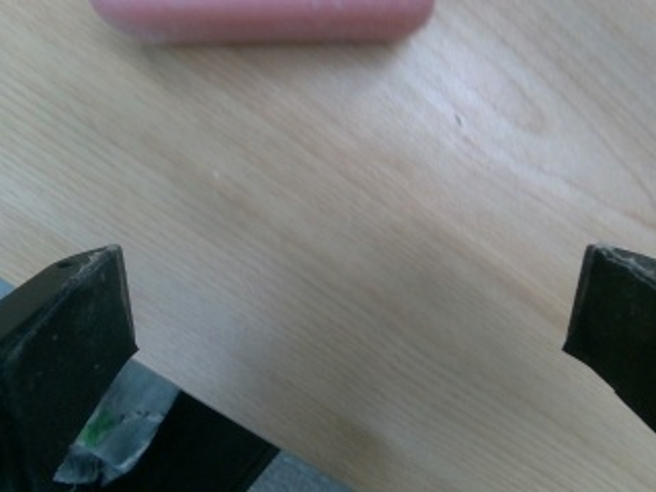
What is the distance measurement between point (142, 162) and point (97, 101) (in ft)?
0.07

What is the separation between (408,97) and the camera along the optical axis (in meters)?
0.12

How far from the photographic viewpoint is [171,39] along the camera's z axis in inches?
4.12

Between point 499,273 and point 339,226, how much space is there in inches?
1.96

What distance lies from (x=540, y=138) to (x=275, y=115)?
7.5 centimetres

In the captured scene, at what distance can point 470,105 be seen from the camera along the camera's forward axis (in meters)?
0.12

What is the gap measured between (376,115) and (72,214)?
0.09 metres

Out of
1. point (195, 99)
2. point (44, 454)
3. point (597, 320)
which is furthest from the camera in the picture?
point (195, 99)

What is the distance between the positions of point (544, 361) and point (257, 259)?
0.09 metres

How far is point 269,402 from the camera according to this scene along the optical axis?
137 mm

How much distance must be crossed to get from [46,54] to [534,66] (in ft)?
0.44

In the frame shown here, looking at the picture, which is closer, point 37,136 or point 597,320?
point 597,320

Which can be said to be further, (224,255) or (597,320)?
(224,255)

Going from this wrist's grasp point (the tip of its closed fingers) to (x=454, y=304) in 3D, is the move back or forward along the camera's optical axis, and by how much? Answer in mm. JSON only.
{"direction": "forward", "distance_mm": 21}

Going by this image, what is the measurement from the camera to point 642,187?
130 millimetres

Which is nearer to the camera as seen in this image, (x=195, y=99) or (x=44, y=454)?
(x=44, y=454)

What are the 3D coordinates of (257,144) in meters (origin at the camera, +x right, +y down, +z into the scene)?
(-0.020, -0.028, 0.125)

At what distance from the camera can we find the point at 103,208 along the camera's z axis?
0.414 ft

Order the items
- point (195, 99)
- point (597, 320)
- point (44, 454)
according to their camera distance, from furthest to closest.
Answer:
point (195, 99)
point (597, 320)
point (44, 454)

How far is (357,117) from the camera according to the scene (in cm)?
12.5

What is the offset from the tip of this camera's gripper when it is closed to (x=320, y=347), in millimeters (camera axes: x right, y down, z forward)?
(-10, 22, 22)

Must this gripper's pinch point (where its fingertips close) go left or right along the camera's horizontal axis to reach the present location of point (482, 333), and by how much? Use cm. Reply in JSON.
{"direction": "right", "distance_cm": 3.9}

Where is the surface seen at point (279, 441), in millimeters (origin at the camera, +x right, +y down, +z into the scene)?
(-15, 62, 139)

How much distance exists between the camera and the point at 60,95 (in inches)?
4.77

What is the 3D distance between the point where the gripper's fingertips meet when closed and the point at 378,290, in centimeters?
2.2

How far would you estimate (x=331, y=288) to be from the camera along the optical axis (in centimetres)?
13.2

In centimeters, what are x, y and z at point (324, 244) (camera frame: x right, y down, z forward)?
(-0.1, 0.0, 13.0)
